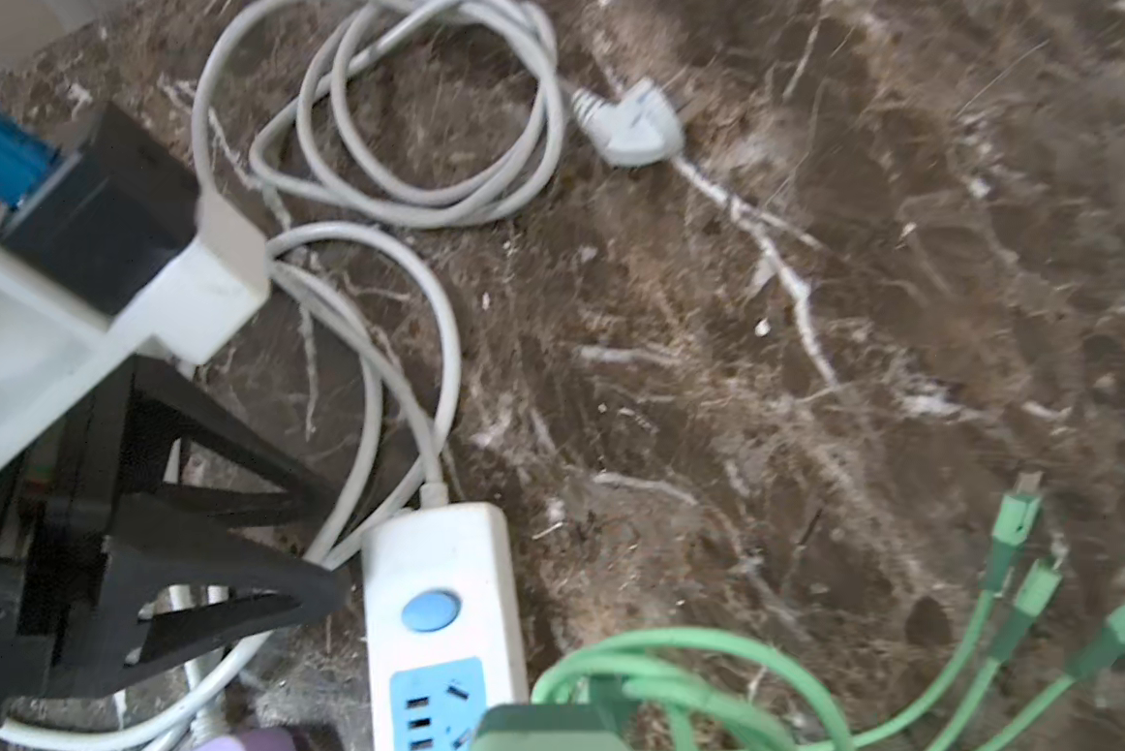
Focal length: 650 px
The side of the image the plug @ <632, 127> must move toward to reach the round blue switch @ <432, 608> is the left.
In this shot, the vertical image direction of the plug @ <632, 127> with respect to the round blue switch @ <432, 608> is up.
